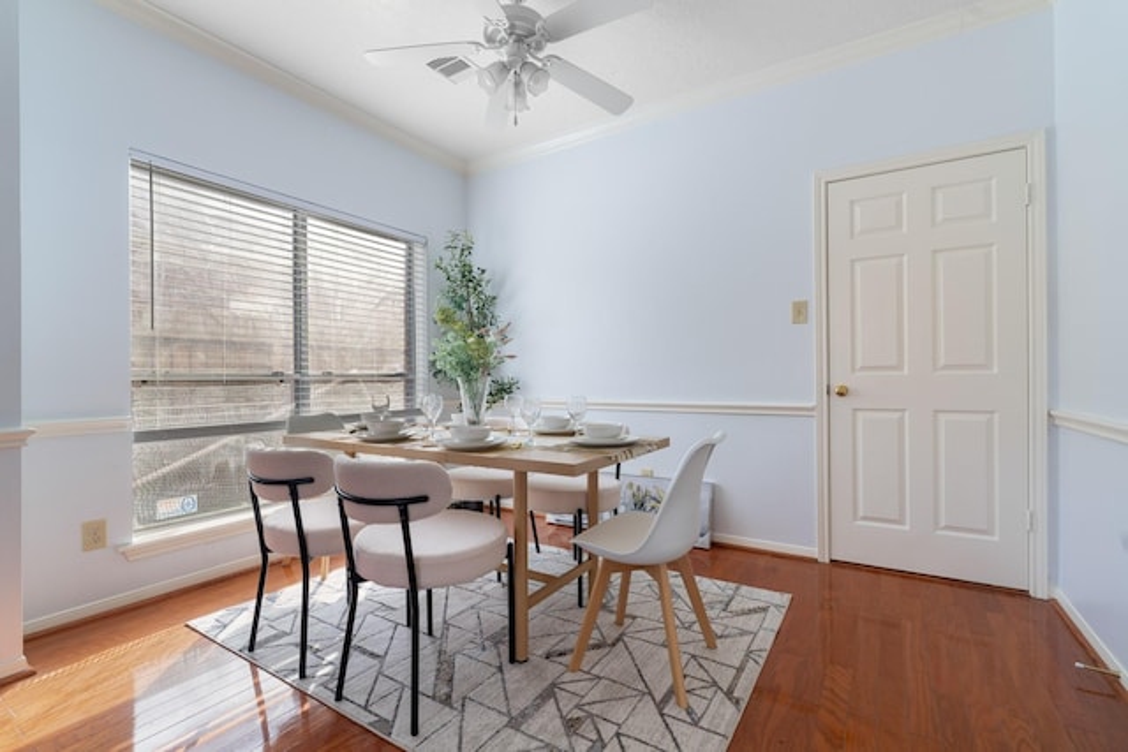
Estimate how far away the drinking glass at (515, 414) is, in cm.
210.7
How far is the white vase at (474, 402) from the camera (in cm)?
219.3
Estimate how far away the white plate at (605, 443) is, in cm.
180.6
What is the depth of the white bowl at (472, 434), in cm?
180.8
